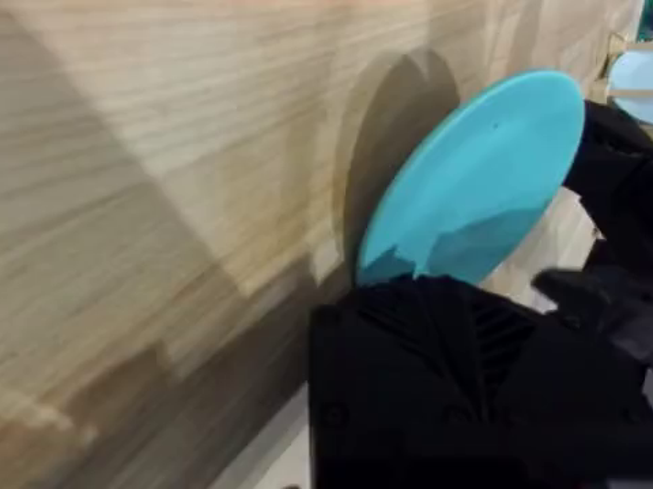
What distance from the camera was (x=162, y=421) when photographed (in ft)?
0.396

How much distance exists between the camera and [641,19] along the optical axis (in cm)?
78.2

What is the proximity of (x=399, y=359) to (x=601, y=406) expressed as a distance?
53 millimetres

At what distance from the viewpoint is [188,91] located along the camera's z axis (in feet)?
0.341

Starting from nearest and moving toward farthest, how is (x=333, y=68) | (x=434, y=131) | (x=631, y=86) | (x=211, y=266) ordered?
(x=211, y=266) < (x=333, y=68) < (x=434, y=131) < (x=631, y=86)

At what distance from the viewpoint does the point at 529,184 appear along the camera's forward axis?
208 millimetres

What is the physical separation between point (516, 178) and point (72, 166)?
169 mm

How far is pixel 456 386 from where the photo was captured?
0.460 feet

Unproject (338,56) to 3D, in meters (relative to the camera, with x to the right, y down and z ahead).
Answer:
(0.003, -0.055, 0.146)

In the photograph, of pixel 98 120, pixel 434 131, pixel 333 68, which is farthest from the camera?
pixel 434 131

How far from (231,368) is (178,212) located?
52 millimetres

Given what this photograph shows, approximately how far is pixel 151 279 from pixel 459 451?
7.5 centimetres

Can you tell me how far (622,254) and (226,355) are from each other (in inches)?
9.64

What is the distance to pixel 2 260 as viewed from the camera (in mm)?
80

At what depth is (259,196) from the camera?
131mm

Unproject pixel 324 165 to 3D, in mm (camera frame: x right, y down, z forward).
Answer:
(-1, -25, 153)

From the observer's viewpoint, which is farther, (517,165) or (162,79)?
(517,165)

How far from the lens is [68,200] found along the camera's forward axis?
0.087 m

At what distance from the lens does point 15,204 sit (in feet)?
0.261

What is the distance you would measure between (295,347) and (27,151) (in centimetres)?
10.7

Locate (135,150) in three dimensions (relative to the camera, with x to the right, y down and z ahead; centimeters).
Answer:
(-3.8, -1.9, 9.6)

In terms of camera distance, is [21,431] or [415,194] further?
[415,194]

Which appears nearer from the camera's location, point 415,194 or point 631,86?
point 415,194
